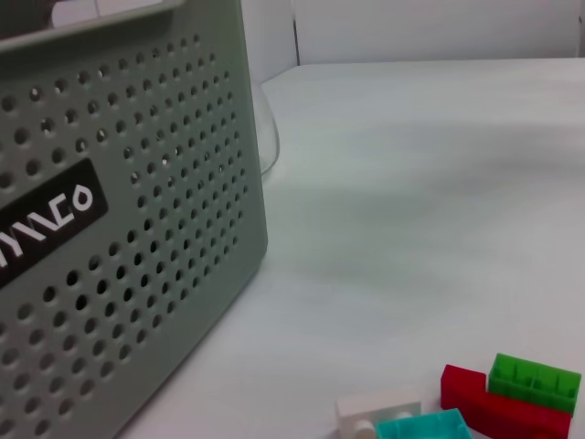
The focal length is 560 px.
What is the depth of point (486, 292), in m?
0.296
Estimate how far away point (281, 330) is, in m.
0.287
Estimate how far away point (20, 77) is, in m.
0.169
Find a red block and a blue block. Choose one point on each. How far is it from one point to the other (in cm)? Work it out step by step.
Red block: pixel (498, 416), depth ≈ 20.9 cm
Blue block: pixel (443, 424), depth ≈ 20.5 cm
Difference in the image plane ≈ 2.1 cm
Depth difference = 20.9 - 20.5 = 0.4 cm
Distance = sqrt(difference in the image plane^2 + depth difference^2) = sqrt(2.1^2 + 0.4^2) = 2.1 cm
